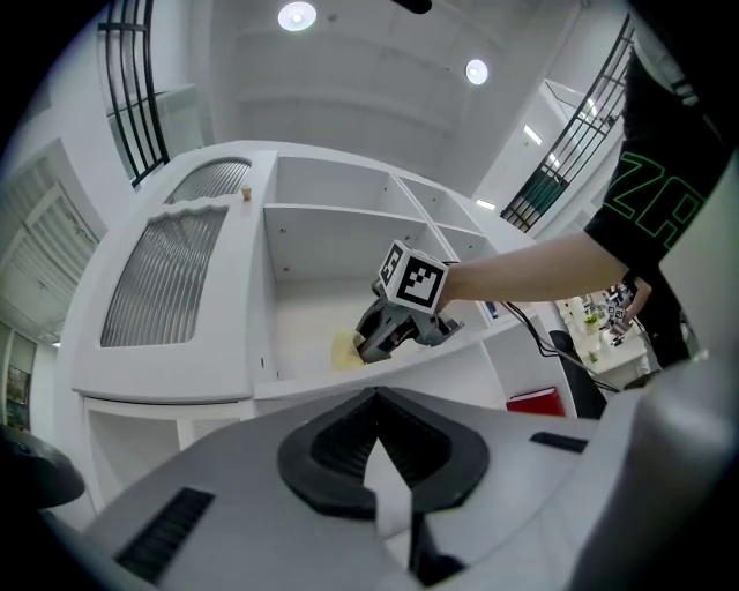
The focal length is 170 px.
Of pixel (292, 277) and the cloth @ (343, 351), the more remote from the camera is pixel (292, 277).
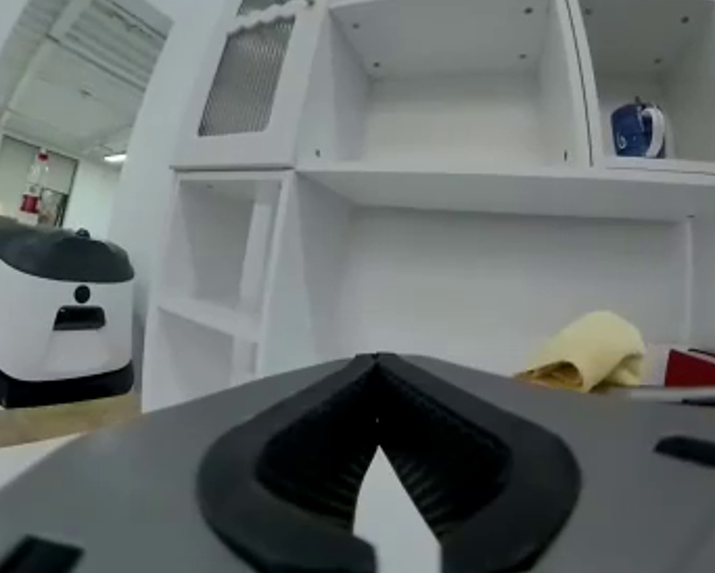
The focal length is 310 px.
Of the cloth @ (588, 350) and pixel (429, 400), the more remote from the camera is the cloth @ (588, 350).
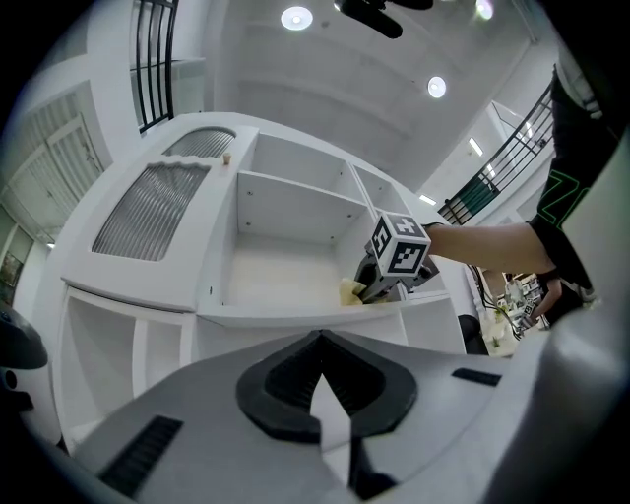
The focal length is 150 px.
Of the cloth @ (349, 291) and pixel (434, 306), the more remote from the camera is pixel (434, 306).
